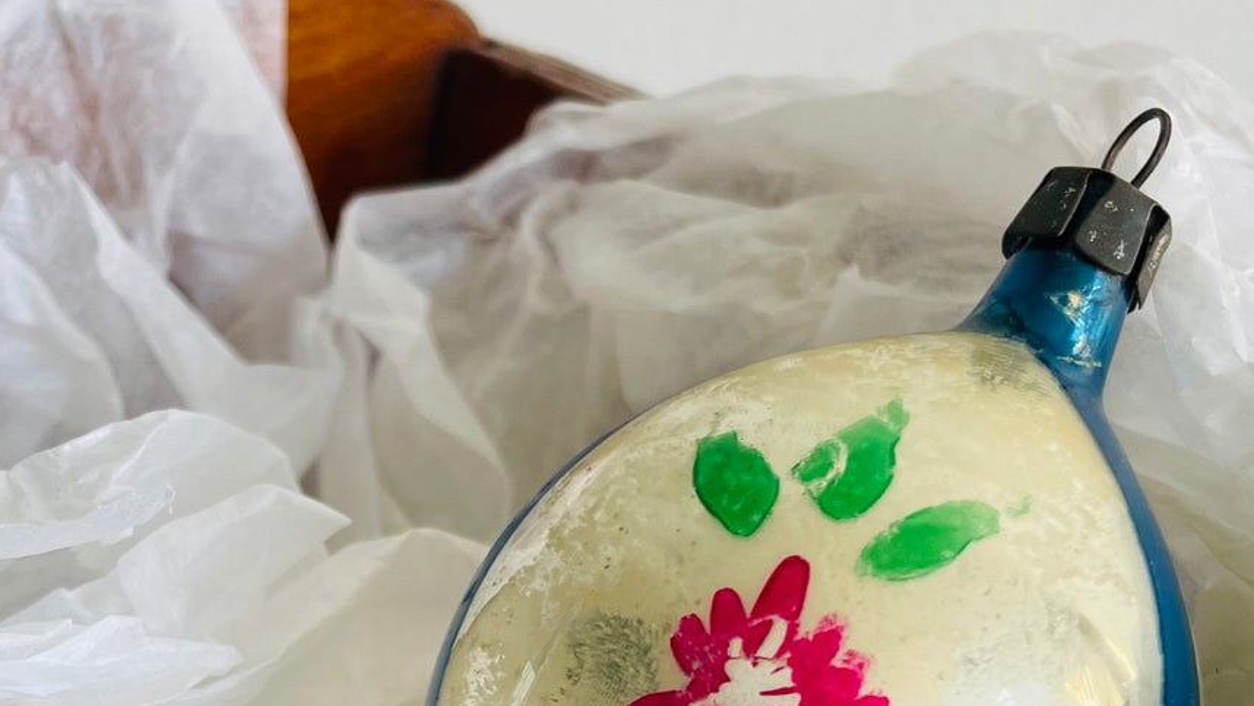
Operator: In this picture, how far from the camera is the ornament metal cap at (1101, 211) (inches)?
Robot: 8.9 in
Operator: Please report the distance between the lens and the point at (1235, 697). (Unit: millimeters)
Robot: 239 mm
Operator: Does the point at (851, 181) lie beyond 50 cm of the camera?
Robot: nope
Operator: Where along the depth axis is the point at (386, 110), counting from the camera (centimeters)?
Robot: 32.1 cm
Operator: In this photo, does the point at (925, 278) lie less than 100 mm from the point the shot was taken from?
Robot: nope
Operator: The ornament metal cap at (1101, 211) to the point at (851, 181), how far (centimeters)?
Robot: 4.7 cm
